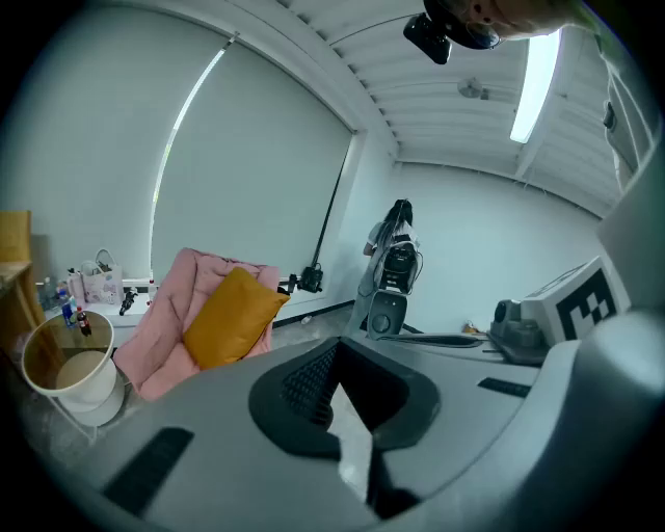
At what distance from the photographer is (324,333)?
5.608ft

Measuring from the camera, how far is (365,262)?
97.53 inches

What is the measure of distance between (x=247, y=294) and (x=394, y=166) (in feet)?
9.01

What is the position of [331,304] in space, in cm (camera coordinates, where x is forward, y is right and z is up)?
(218.7, -3.3, -59.3)

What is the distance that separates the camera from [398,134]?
1827mm

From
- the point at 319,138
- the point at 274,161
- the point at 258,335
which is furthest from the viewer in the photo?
the point at 319,138

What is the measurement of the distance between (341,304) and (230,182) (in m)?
2.08

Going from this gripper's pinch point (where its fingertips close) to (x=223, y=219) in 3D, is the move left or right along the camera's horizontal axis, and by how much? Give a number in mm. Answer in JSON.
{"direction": "left", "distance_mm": 876}

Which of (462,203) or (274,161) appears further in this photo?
(462,203)

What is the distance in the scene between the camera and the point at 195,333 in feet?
1.77

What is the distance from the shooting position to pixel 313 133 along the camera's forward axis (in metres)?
1.32

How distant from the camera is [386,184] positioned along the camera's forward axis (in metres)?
2.25

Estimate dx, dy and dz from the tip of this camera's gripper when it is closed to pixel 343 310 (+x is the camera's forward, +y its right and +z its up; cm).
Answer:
(223.6, 13.2, -66.6)

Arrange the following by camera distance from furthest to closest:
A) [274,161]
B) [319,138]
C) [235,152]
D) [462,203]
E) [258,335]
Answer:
[462,203], [319,138], [274,161], [235,152], [258,335]

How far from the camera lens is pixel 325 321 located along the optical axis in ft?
6.38

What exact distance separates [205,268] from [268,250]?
743 mm

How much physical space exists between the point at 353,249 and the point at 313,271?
64.8 centimetres

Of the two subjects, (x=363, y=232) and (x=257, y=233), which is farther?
(x=363, y=232)

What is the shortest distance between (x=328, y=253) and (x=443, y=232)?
5.212 feet

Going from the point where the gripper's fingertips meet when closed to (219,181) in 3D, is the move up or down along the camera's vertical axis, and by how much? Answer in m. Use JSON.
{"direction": "up", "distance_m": 0.665}

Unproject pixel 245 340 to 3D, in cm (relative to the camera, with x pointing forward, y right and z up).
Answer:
(55.3, -36.1, -31.4)

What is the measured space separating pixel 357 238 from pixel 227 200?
1605mm

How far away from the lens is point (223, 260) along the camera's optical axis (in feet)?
2.70

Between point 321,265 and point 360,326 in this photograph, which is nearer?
point 360,326

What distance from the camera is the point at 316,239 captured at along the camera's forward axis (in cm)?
190.0

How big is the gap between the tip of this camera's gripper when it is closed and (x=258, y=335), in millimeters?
634

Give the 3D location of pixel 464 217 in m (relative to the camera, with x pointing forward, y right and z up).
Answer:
(1.705, 1.755, 0.616)
